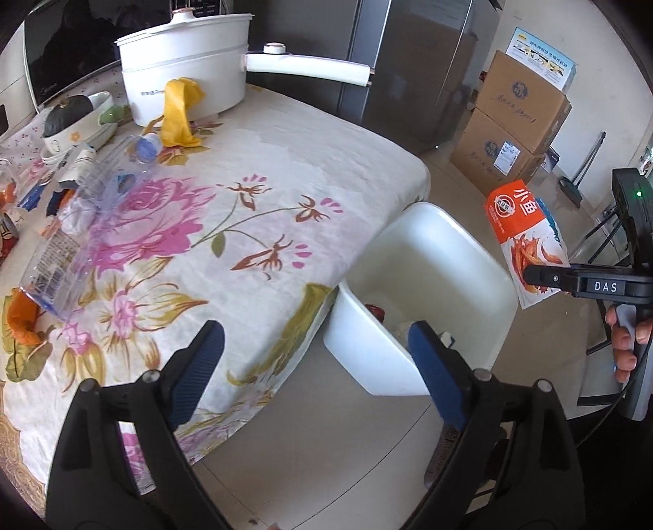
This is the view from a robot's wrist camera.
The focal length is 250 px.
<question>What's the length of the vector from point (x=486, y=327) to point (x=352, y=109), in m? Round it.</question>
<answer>0.50 metres</answer>
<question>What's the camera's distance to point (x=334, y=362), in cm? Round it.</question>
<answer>45 centimetres</answer>
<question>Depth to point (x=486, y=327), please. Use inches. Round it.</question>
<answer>12 inches</answer>
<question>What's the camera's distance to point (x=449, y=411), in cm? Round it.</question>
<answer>6 centimetres</answer>
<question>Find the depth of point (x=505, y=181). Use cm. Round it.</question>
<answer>76 centimetres</answer>
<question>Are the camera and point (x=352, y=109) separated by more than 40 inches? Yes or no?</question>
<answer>No</answer>
